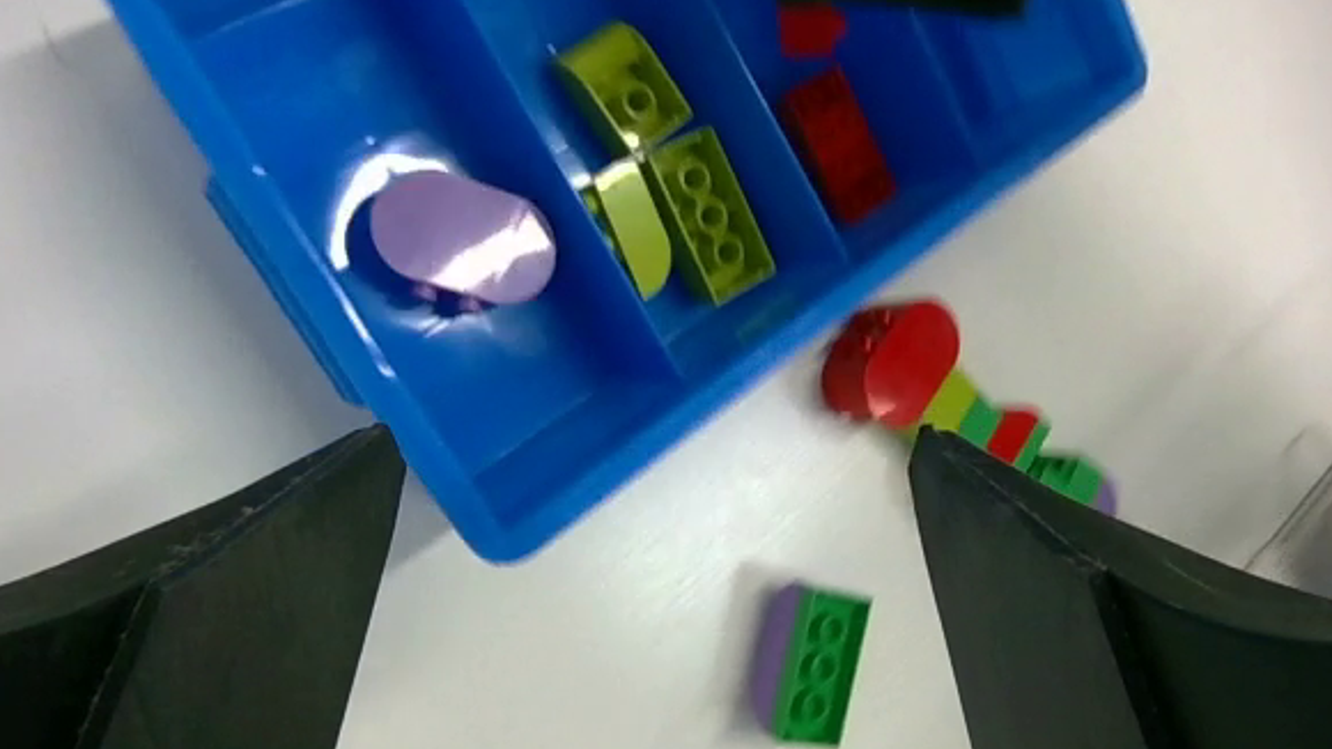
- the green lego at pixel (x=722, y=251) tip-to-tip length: 6.4cm.
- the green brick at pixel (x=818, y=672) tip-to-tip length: 6.1cm.
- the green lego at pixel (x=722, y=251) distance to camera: 36.7cm.
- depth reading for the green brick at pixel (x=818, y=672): 37.7cm.
